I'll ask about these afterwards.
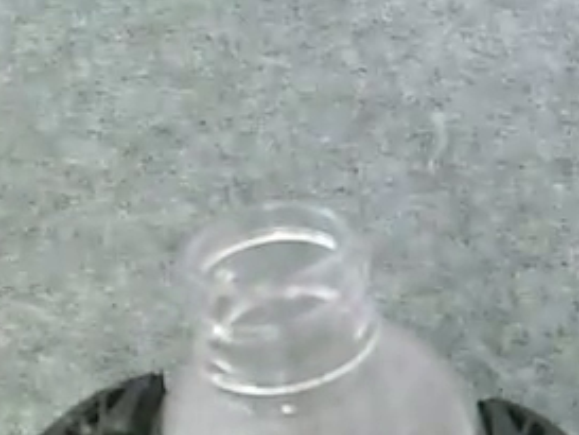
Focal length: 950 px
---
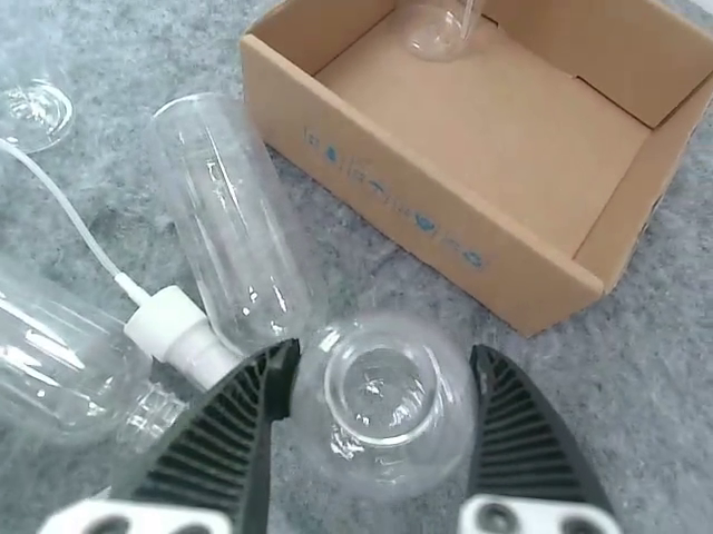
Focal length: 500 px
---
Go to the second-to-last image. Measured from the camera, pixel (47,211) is 13.7 in away.
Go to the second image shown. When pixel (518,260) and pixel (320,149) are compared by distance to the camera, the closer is pixel (518,260).
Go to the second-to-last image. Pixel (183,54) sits 15.6 in from the camera.
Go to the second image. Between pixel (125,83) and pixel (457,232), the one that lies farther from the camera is pixel (125,83).
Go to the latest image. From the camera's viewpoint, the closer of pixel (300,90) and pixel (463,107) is pixel (300,90).
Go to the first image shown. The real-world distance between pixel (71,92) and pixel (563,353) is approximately 8.3 in.
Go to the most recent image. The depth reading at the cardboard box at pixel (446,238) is 7.5 in.
